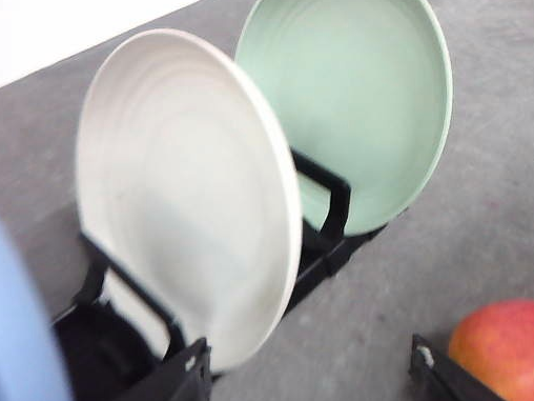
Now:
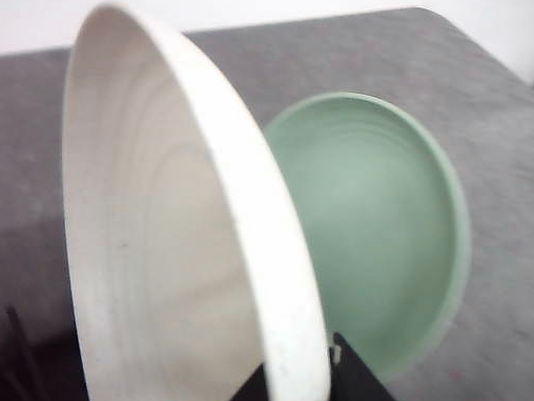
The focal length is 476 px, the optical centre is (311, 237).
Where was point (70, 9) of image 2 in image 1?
[40, 30]
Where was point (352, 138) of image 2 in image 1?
[318, 6]
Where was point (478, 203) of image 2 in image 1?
[461, 70]
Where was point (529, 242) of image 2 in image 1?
[519, 85]
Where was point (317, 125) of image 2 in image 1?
[285, 10]
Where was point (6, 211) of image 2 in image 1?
[47, 198]
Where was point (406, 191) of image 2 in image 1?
[380, 26]
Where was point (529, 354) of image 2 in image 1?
out of view
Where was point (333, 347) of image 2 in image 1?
on the gripper
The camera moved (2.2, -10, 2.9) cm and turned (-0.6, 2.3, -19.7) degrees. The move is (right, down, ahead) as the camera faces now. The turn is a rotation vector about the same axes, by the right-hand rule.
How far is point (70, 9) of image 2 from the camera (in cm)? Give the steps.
Same point in image 1: (40, 30)
Lens distortion: small
Corrected for the turn = (40, 30) rotated by (0.6, -2.3, 19.7) degrees = (103, -65)
Shift in y = -65 - 9 = -74 px
Pixels from centre = -65 - 237 = -302 px
Depth = (focal length × move down - pixels from centre × move ahead) / shift = (476 × (-10) - (-302) × 2.9) / (-74) = (-4760 - (-875.8)) / (-74) = -3884.2 / (-74) = 52.5 cm
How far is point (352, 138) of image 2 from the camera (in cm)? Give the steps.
Same point in image 1: (318, 6)
Lens distortion: small
Corrected for the turn = (318, 6) rotated by (0.6, -2.3, 19.7) degrees = (378, 13)
Shift in y = 13 - 138 = -125 px
Pixels from centre = 13 - 237 = -224 px
Depth = (focal length × move down - pixels from centre × move ahead) / shift = (476 × (-10) - (-224) × 2.9) / (-125) = (-4760 - (-649.6)) / (-125) = -4110.4 / (-125) = 32.9 cm
